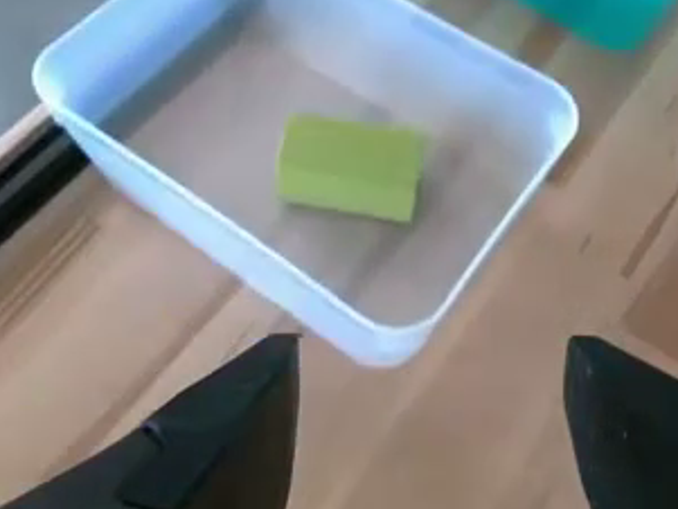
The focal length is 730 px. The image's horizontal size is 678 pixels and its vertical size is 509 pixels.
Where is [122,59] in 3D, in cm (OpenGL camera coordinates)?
(-9.4, 8.5, -32.3)

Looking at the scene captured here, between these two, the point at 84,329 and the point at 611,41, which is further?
the point at 611,41

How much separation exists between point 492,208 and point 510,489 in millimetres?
124

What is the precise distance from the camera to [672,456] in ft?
0.249

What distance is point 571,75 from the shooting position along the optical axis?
14.58 inches

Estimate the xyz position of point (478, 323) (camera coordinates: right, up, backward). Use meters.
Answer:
(0.060, -0.029, -0.308)

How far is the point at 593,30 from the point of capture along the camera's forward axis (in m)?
0.373

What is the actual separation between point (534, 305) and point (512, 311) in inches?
0.42

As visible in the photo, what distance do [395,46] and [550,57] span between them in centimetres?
10.0

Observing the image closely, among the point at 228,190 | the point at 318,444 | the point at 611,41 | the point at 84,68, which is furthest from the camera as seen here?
the point at 611,41

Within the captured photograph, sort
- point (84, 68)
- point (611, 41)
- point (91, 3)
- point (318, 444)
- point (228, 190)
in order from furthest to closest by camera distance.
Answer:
point (91, 3)
point (611, 41)
point (228, 190)
point (84, 68)
point (318, 444)

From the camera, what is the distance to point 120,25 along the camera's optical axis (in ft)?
1.016

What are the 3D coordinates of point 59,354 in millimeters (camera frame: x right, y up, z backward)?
(-113, -41, -304)

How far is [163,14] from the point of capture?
1.080 feet

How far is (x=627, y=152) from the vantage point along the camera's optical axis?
34.7 centimetres

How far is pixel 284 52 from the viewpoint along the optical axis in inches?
14.59

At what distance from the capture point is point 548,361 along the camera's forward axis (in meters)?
0.299

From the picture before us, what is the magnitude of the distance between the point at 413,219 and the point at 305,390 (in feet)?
0.298

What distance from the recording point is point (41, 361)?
302mm

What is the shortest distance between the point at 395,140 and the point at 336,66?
70mm

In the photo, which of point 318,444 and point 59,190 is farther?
point 59,190

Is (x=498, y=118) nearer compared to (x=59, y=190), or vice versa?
(x=498, y=118)

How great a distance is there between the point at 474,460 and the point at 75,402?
0.158 metres
